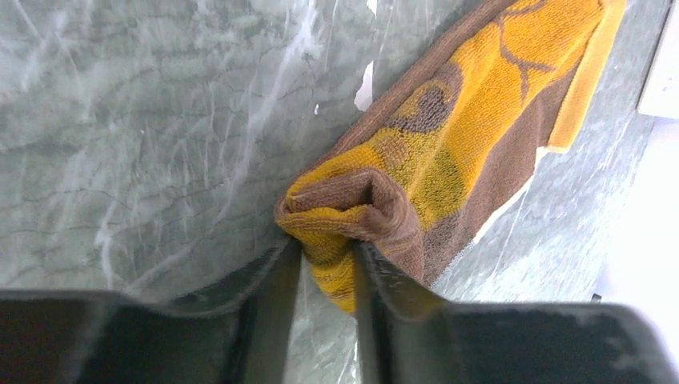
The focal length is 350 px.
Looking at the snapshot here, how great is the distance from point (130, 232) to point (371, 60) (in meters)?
0.11

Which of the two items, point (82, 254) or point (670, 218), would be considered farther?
point (670, 218)

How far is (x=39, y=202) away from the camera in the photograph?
0.09 m

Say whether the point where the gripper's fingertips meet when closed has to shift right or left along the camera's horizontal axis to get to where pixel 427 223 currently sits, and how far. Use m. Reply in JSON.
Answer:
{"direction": "right", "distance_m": 0.054}

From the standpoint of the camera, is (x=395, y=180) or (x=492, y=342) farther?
(x=395, y=180)

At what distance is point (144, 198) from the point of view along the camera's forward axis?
0.11 meters

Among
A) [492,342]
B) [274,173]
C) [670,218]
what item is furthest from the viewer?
[670,218]

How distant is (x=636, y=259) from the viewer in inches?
24.11

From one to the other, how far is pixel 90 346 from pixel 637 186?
30.19 inches

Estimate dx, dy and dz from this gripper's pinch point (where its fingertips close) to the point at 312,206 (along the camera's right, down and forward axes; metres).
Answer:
(-0.004, -0.013, -0.015)

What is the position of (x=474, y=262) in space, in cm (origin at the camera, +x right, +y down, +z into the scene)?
(10.8, 5.5, 27.5)

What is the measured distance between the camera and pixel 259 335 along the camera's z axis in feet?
0.24

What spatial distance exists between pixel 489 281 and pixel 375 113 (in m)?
0.22

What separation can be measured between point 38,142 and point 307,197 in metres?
0.08

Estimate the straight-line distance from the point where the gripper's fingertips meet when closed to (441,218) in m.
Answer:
0.07

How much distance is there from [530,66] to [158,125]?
171 mm

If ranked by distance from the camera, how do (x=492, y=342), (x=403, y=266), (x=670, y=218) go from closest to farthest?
(x=492, y=342), (x=403, y=266), (x=670, y=218)

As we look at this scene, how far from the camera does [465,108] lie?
0.557 feet

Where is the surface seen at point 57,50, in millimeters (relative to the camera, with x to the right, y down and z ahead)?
(-71, -36, 87)

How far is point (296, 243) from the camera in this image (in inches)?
5.26

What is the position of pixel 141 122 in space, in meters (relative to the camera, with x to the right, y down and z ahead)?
(-0.059, -0.021, 0.103)

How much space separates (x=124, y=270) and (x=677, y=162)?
755mm

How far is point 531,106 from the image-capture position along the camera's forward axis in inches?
8.02

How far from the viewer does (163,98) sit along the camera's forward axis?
4.11 inches

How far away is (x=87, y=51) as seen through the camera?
90 millimetres

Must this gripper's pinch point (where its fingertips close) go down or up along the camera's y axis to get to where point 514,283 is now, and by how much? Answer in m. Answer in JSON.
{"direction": "down", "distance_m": 0.073}

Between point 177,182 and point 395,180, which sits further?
point 395,180
